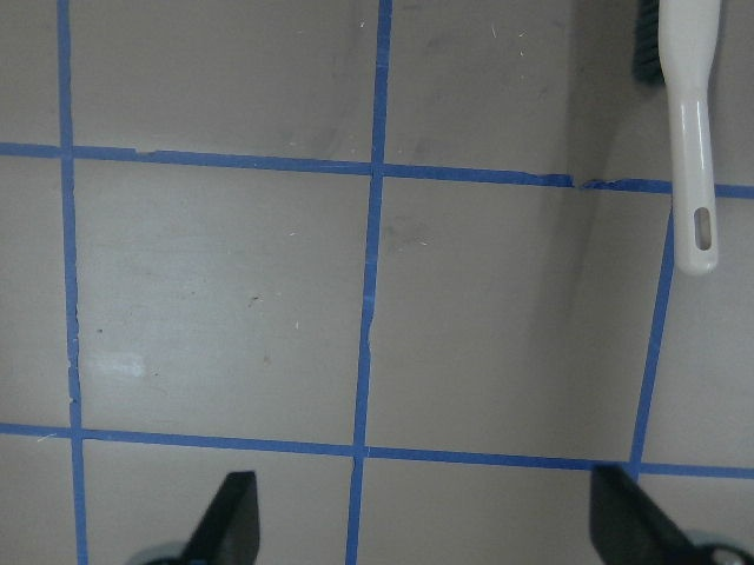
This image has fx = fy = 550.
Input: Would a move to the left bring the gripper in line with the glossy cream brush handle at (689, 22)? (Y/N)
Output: N
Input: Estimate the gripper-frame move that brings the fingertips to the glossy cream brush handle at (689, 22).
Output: right by 187mm; up by 206mm; forward by 215mm
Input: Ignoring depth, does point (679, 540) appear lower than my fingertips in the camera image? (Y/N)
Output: Y
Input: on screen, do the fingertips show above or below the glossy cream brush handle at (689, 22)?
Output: below
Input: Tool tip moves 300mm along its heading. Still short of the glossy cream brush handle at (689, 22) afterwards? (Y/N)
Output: N
